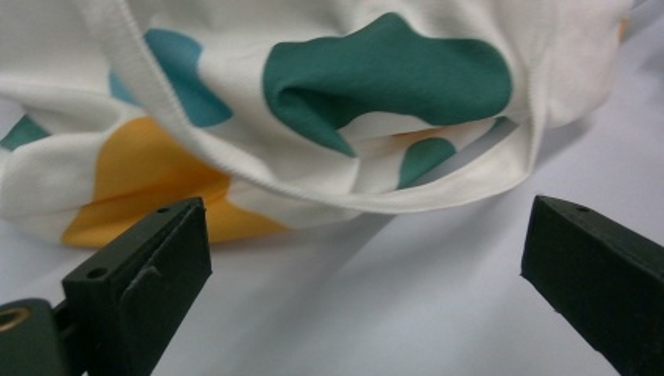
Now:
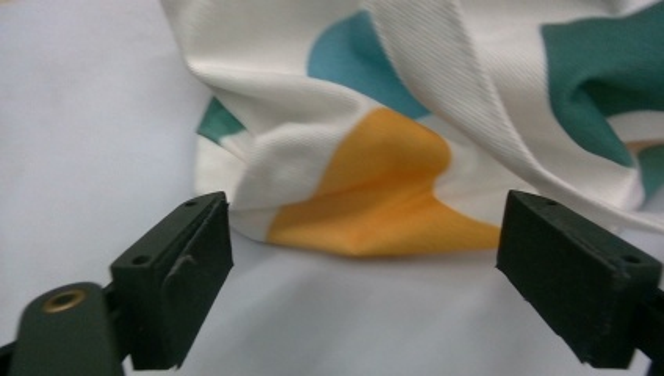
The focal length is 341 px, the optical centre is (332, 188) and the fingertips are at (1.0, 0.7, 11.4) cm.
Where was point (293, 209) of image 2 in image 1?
[90, 211]
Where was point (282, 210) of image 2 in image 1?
[80, 214]
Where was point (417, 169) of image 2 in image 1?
[203, 169]
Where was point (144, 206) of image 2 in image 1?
out of view
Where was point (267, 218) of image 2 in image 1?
[64, 222]
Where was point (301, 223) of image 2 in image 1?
[98, 224]
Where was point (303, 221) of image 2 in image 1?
[100, 223]
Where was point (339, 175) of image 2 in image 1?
[115, 178]
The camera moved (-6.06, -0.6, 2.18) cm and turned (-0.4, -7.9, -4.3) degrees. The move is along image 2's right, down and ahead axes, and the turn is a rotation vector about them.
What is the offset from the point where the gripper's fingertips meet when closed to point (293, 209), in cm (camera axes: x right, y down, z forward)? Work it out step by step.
Match in image 1: (90, 211)
Lens distortion: small
Corrected for the turn = (90, 211) rotated by (0.4, 7.9, 4.3) degrees = (154, 192)
Parallax in x = 154 - 293 = -139 px
Pixels from centre = 154 - 332 = -178 px
Depth = (focal length · move right - pixels from centre · move ahead) / parallax = (341 · (-6.06) - (-178) · 2.18) / (-139) = (-2066.46 - (-388.04)) / (-139) = -1678.42 / (-139) = 12.1 cm
Right of the camera = (x - centre x) · depth / focal length = (293 - 332) · 12.1 / 341 = -1.4 cm
Down from the camera = (y - centre y) · depth / focal length = (209 - 188) · 12.1 / 341 = 0.7 cm
Offset = (right, down, depth) - fingertips = (-1.4, 0.7, 12.1) - (1.0, 0.7, 11.4) = (-2.4, 0.0, 0.7) cm
If I closed now, would that point be between the fingertips? maybe
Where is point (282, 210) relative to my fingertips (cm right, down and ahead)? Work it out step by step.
Match in image 1: (80, 214)
Lens distortion: small
Corrected for the turn = (80, 214) rotated by (0.4, 7.9, 4.3) degrees = (145, 194)
Parallax in x = 145 - 282 = -137 px
Pixels from centre = 145 - 332 = -187 px
Depth = (focal length · move right - pixels from centre · move ahead) / parallax = (341 · (-6.06) - (-187) · 2.18) / (-137) = (-2066.46 - (-407.66)) / (-137) = -1658.8 / (-137) = 12.1 cm
Right of the camera = (x - centre x) · depth / focal length = (282 - 332) · 12.1 / 341 = -1.8 cm
Down from the camera = (y - centre y) · depth / focal length = (210 - 188) · 12.1 / 341 = 0.8 cm
Offset = (right, down, depth) - fingertips = (-1.8, 0.8, 12.1) - (1.0, 0.7, 11.4) = (-2.8, 0.1, 0.7) cm
If I closed now, would that point be between the fingertips? maybe
